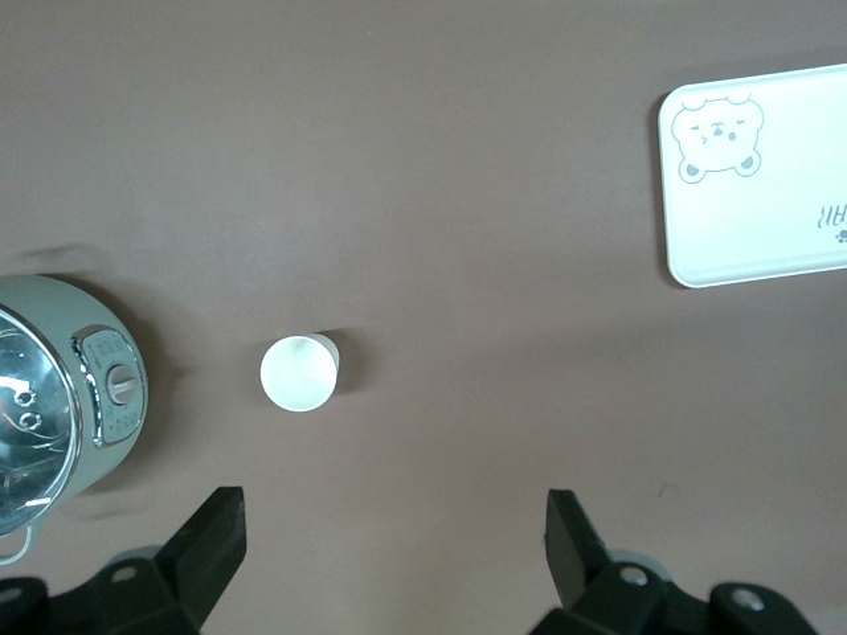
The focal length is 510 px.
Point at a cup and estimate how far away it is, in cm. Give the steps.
Location: (298, 373)
Edge pixels: (261, 372), (338, 372)
Span in pixels = 338 - 261 = 77 px
True span ≈ 7.7 cm
Distance = focal length × true span / span in pixels = 510 × 7.7 / 77 = 51.0 cm
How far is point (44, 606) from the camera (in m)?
0.103
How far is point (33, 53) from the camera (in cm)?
54.4
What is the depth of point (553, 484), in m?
0.620
